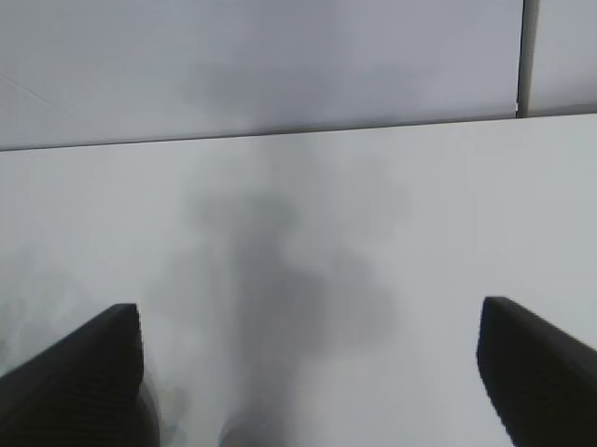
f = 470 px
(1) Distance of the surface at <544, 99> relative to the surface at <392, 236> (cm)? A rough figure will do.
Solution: I get 20 cm.
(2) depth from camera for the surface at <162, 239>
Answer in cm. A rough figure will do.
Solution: That's 52 cm.
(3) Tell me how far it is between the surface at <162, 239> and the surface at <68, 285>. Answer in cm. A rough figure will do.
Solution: It comes to 13 cm.
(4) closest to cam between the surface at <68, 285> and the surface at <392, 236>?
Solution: The surface at <392, 236> is in front.
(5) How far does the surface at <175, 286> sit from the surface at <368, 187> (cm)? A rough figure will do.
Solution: About 22 cm apart.
